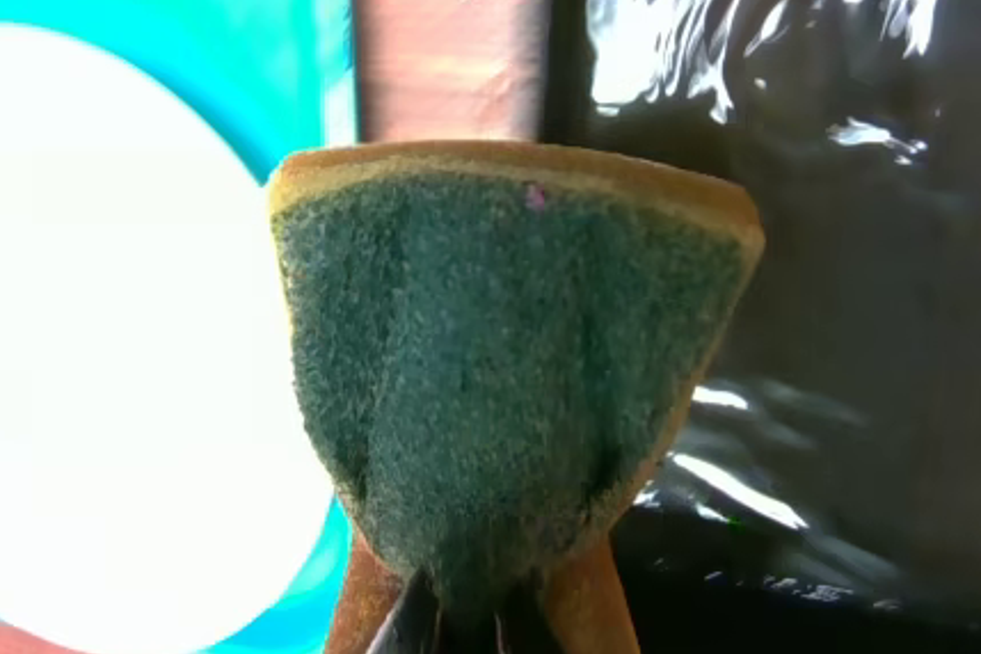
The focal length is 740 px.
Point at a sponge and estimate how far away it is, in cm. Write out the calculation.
Position in the image: (520, 273)
Edge pixels: (297, 393), (706, 364)
Size in pixels = √((706 − 297)² + (393 − 364)²) = 410 px
True size ≈ 5.1 cm
Depth = focal length × true size / size in pixels = 740 × 5.1 / 410 = 9.2 cm
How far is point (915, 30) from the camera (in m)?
0.147
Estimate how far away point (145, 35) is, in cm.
19.3
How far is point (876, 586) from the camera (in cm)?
18.1
